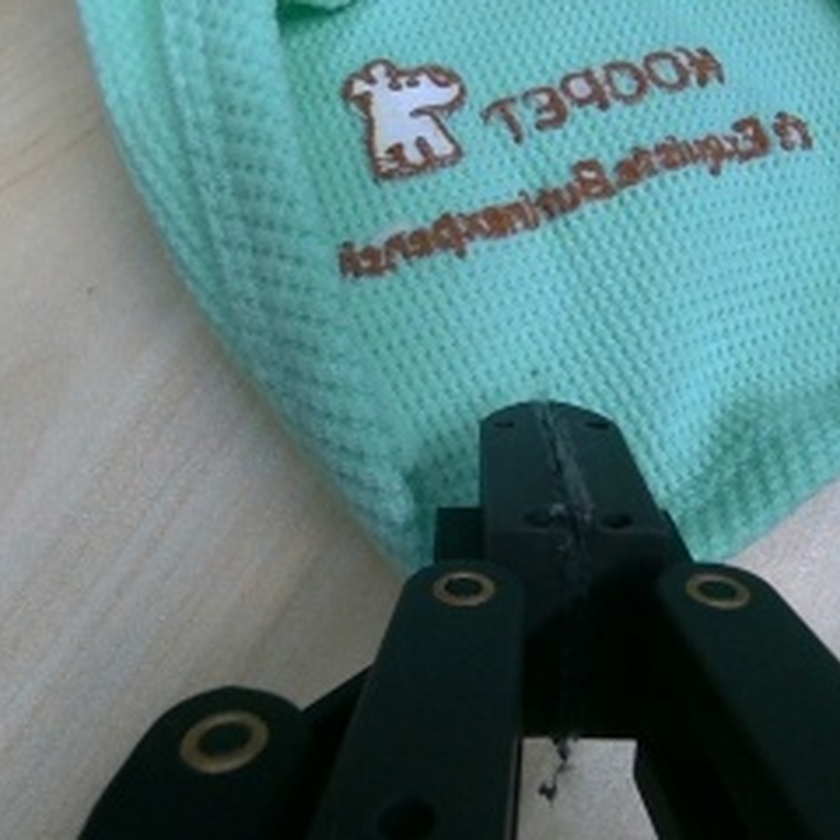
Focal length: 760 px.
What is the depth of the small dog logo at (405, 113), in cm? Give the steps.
Actual size ≈ 1.7 cm
Edges: (369, 126), (462, 95)
Size in the image = √((462 - 369)² + (126 - 95)²) = 98 px
Depth = focal length · actual size / size in the image = 760 · 1.7 / 98 = 13.2 cm
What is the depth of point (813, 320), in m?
0.118
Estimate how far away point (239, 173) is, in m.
0.097
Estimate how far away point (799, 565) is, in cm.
11.5
